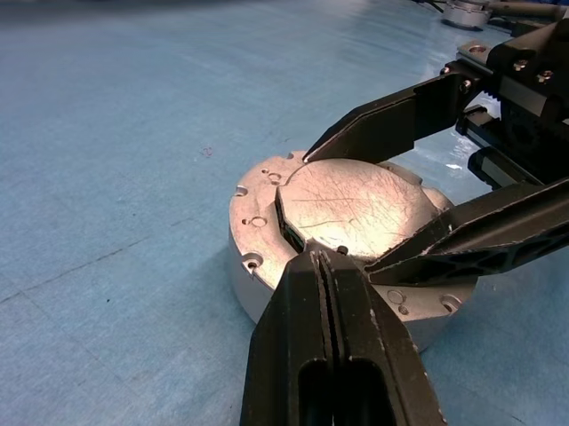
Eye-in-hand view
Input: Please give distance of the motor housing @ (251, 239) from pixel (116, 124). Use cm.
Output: 16.5 centimetres
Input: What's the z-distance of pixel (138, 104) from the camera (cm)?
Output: 24.9 centimetres
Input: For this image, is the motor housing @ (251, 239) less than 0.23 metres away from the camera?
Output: yes
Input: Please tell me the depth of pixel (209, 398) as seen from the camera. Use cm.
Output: 11.0 centimetres
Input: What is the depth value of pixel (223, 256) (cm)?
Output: 15.5 centimetres
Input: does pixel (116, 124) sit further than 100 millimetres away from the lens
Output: yes
